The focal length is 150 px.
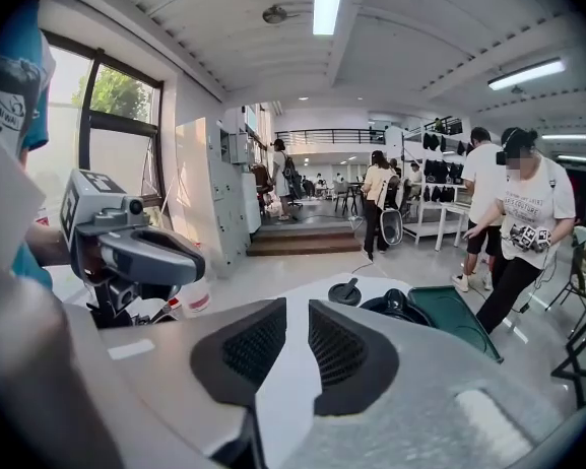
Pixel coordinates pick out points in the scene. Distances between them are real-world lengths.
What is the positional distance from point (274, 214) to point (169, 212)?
228.6 centimetres

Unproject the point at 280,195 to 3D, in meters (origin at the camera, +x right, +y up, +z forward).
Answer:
(-0.232, 0.735, 2.824)

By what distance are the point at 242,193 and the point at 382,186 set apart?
1.95m

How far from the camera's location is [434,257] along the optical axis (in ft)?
5.50

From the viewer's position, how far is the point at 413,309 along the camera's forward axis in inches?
5.79

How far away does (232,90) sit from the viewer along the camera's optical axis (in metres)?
1.99

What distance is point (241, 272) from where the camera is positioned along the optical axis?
1930 millimetres

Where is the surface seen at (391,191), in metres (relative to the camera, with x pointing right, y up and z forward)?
(1.204, 0.517, 1.634)

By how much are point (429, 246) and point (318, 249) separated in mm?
1810

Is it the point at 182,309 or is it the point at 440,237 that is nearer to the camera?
the point at 182,309

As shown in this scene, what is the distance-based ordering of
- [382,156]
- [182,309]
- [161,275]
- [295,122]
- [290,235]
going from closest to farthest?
[161,275]
[182,309]
[382,156]
[290,235]
[295,122]

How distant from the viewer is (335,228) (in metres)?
2.65

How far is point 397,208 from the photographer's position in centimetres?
167.5

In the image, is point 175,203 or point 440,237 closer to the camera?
point 175,203

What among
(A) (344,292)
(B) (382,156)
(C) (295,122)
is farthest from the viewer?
(C) (295,122)

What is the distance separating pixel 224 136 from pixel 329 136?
126.16 inches

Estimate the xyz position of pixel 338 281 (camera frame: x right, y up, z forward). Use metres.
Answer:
(0.166, -0.174, 0.539)

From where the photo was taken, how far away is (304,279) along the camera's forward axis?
1.72 metres

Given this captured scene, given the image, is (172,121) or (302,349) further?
(172,121)

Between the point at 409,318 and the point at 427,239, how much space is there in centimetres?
303.3

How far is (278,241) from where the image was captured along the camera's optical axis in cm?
254.5

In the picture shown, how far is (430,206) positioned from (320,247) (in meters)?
1.80

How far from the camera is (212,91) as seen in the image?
5.534 ft
